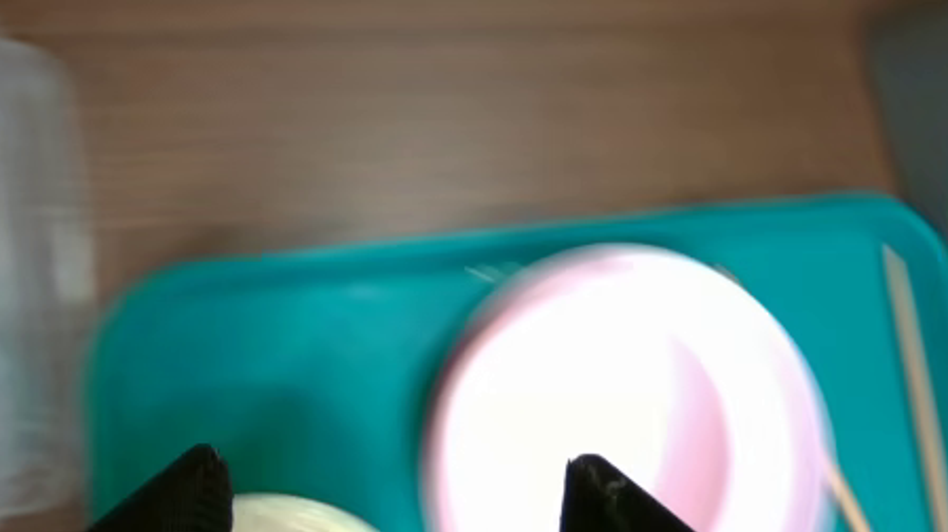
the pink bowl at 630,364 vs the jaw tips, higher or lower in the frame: higher
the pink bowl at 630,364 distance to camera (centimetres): 31
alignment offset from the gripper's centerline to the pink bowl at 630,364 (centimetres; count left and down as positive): [-11, 12]
